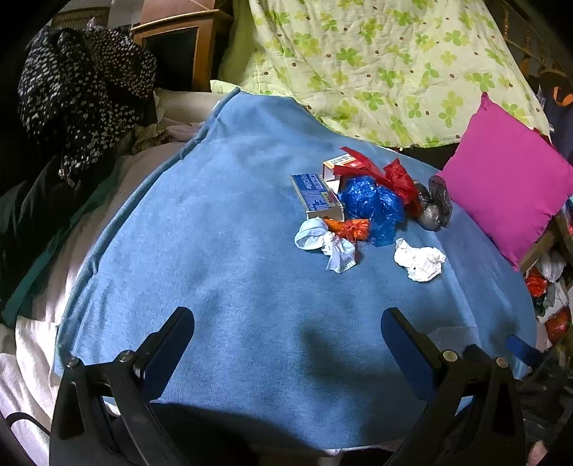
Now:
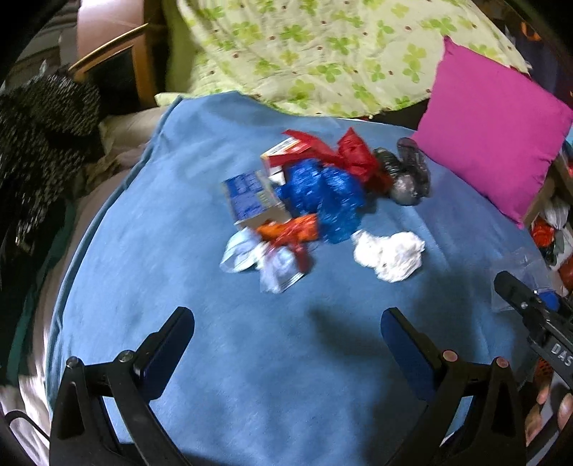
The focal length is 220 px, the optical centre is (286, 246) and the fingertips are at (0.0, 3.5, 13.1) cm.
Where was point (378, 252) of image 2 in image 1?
[412, 257]
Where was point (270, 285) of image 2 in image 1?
[334, 265]
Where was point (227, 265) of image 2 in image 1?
[298, 244]
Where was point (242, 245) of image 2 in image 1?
[315, 229]
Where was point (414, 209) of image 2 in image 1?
[435, 234]
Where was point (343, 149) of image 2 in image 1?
[392, 175]
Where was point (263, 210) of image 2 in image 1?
[328, 207]
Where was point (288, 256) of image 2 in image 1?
[350, 246]
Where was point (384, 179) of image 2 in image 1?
[417, 205]
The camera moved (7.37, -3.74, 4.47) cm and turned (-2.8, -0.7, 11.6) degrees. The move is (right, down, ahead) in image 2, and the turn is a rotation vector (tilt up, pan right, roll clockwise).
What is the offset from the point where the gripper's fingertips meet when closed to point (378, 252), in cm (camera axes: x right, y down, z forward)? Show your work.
Match in image 1: (412, 257)
Lens distortion: too large to triangulate
Estimated depth ≈ 20.6 cm
Right of the camera ≈ 9.3 cm
Down from the camera ≈ 0.6 cm
Offset = (right, down, depth) - fingertips = (9.3, 0.6, 20.6) - (0.0, 3.5, 13.1) = (9.3, -2.9, 7.5) cm
Between the fingers? no
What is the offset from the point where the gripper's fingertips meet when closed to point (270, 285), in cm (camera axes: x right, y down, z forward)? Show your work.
Match in image 1: (334, 265)
Lens distortion: small
Corrected for the turn = (334, 265) rotated by (2.8, 0.7, -11.6) degrees = (338, 244)
Parallax in x = 338 - 270 = 68 px
Pixels from centre = 338 - 286 = 52 px
Depth = (focal length * move right - pixels from centre * move ahead) / parallax = (220 * 7.37 - 52 * 4.47) / 68 = (1621.4 - 232.44) / 68 = 1388.96 / 68 = 20.4 cm
Right of the camera = (x - centre x) * depth / focal length = (270 - 286) * 20.4 / 220 = -1.5 cm
Down from the camera = (y - centre y) * depth / focal length = (285 - 246) * 20.4 / 220 = 3.6 cm
Offset = (right, down, depth) - fingertips = (-1.5, 3.6, 20.4) - (0.0, 3.5, 13.1) = (-1.5, 0.1, 7.3) cm
Between the fingers? no
